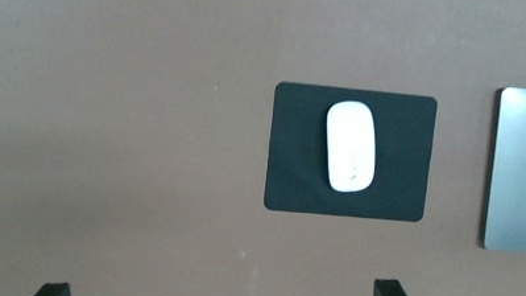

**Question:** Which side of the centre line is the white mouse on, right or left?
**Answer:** Right.

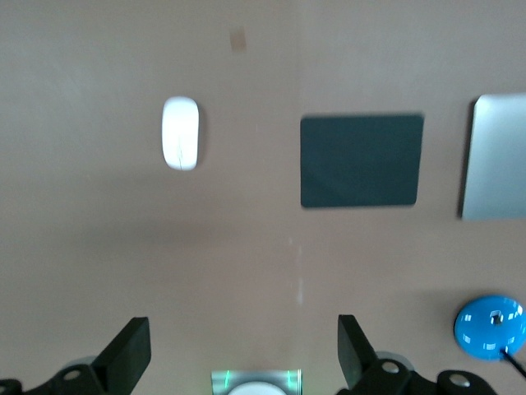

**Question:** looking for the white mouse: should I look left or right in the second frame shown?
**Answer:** Left.

